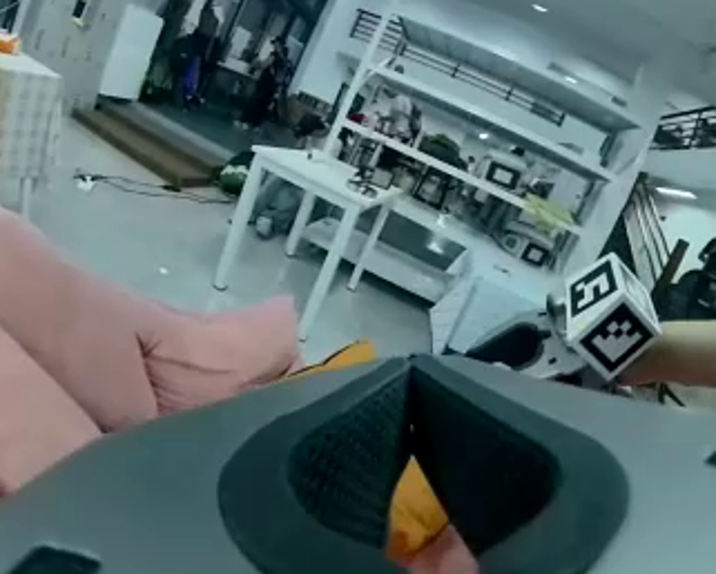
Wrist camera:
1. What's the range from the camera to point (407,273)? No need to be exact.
2.4 m
